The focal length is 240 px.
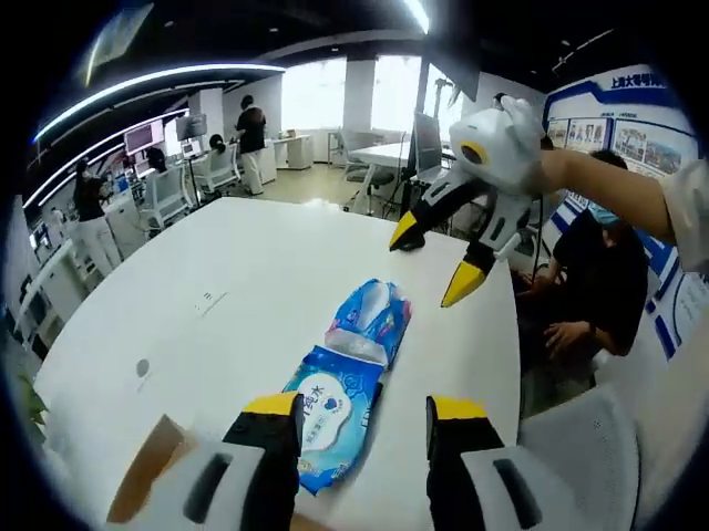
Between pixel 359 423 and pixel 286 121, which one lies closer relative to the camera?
pixel 359 423

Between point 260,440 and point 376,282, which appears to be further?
point 376,282

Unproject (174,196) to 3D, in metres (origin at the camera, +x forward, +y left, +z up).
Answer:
(1.624, 1.928, 0.923)

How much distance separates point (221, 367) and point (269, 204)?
26.04 inches

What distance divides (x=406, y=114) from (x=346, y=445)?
4.323 meters

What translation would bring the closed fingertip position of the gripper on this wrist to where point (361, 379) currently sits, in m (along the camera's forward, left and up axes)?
(0.143, 0.003, -0.061)

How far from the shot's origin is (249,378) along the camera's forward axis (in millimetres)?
289

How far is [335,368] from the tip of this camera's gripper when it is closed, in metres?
0.168

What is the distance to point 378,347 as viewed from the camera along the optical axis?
303 millimetres

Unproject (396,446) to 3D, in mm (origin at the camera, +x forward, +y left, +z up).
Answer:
(234, -36, -191)

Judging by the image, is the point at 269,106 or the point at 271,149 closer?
the point at 271,149

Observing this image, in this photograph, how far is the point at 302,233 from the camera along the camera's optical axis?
600 millimetres

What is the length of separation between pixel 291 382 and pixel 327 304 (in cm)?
17.4

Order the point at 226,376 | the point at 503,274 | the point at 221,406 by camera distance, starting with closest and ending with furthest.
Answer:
the point at 221,406 < the point at 226,376 < the point at 503,274

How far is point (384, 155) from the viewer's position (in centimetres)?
175.5

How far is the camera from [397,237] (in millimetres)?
251

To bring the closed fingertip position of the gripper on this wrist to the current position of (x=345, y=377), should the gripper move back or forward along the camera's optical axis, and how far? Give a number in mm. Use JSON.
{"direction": "forward", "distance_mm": 146}

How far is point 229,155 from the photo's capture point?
211.3 cm

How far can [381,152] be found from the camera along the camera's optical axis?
1.919m

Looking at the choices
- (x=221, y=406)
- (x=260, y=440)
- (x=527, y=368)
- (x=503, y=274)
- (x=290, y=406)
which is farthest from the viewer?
(x=527, y=368)

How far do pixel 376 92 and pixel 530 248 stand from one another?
366.9 centimetres

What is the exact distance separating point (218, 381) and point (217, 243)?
1.427 feet

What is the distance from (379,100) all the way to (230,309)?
14.066ft

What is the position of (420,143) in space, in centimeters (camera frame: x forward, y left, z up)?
(67.5, -18.6, 49.6)

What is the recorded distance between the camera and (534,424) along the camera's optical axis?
225 millimetres

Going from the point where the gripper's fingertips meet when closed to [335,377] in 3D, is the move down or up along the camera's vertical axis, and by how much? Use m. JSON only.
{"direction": "down", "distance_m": 0.060}

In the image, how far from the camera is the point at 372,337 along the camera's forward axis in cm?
30.1
